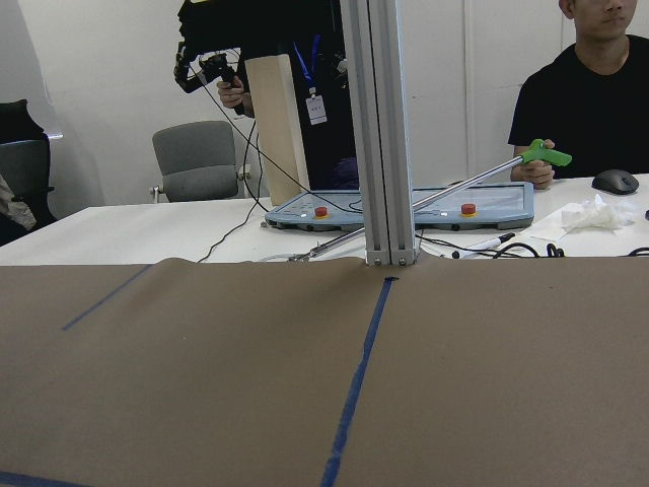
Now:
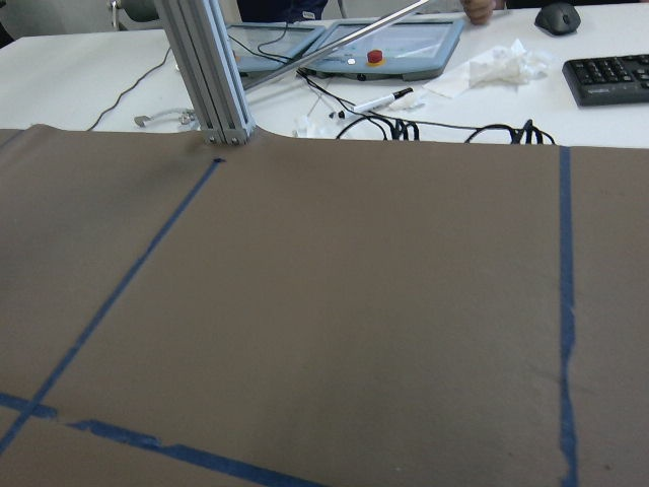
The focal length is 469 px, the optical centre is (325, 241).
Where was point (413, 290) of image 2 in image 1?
out of view
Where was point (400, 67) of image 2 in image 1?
[493, 217]
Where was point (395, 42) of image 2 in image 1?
[477, 200]
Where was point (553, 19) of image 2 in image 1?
[613, 182]
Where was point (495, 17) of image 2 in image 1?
[553, 184]
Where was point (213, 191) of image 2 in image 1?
[402, 302]
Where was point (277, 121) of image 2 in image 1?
hidden
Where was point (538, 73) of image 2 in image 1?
[627, 220]
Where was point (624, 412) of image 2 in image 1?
out of view
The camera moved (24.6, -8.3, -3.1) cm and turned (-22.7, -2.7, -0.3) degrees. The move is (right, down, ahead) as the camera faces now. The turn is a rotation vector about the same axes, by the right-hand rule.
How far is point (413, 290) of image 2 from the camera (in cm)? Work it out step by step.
Same point in image 1: out of view, so can't triangulate
Estimated depth ≈ 40.1 cm
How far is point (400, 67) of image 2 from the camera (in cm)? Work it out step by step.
Same point in image 1: (493, 217)
Lens distortion: small
Corrected for the turn = (493, 217) rotated by (22.7, 2.7, 0.3) degrees = (539, 14)
Shift in x = 539 - 400 = 139 px
Pixels from centre = 539 - 325 = 214 px
Depth = (focal length × move right - pixels from centre × move ahead) / shift = (469 × 24.6 - 214 × (-3.1)) / 139 = (11537.4 - (-663.4)) / 139 = 12200.8 / 139 = 87.8 cm
